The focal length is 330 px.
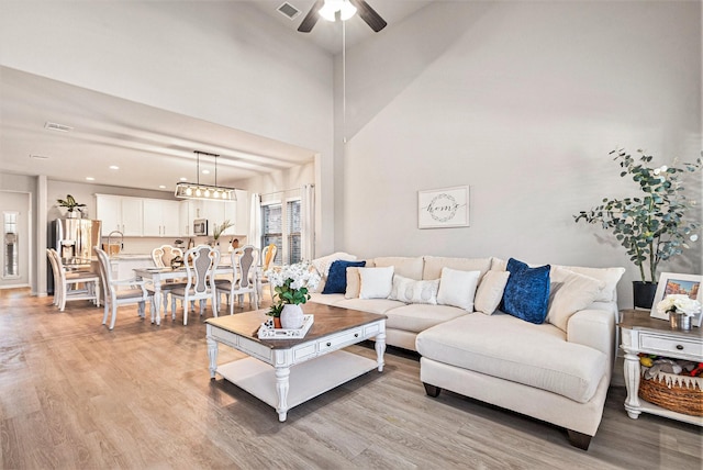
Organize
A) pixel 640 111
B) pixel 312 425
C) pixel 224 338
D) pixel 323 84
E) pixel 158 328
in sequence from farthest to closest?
pixel 323 84, pixel 158 328, pixel 640 111, pixel 224 338, pixel 312 425

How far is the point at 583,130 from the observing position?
10.7 ft

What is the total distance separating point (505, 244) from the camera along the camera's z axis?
375cm

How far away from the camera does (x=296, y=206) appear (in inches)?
267

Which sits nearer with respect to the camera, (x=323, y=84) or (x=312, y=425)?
(x=312, y=425)

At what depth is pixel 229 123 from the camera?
410 cm

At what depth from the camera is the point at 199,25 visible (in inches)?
152

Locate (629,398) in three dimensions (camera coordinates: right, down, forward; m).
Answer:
(1.85, 1.08, 2.17)

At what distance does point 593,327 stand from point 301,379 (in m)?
2.07

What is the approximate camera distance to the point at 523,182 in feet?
11.9

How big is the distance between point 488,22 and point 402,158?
1.87 m

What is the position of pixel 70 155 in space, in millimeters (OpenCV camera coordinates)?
(-4785, -1358, 5562)

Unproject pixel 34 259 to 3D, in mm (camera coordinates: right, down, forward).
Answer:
(-7028, 548, 7234)

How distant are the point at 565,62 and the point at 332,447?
4.09 metres

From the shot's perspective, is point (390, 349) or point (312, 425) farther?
point (390, 349)

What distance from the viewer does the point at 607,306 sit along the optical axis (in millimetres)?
2496

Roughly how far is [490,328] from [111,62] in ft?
13.8

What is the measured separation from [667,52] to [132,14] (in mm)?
5089

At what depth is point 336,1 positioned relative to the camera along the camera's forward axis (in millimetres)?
2764

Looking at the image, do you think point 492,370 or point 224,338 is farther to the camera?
point 224,338

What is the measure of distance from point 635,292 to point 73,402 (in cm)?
444

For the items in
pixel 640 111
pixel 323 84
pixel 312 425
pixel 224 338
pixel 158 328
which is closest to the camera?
pixel 312 425

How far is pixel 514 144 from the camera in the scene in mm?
3705
